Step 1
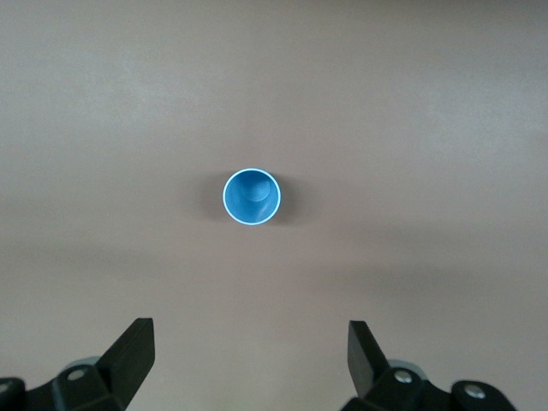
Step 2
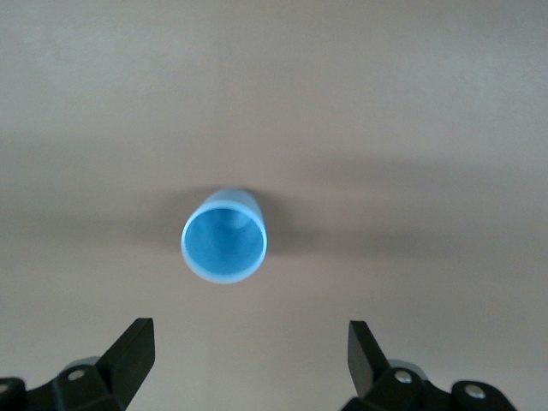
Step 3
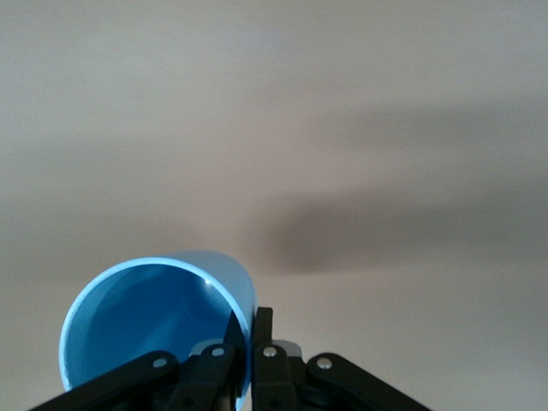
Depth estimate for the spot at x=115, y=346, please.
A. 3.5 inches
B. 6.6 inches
B.
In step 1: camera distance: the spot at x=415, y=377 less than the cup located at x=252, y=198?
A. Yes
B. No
A.
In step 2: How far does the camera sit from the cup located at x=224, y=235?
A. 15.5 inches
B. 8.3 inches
A.
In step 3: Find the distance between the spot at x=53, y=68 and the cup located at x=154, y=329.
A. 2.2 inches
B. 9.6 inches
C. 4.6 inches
B.
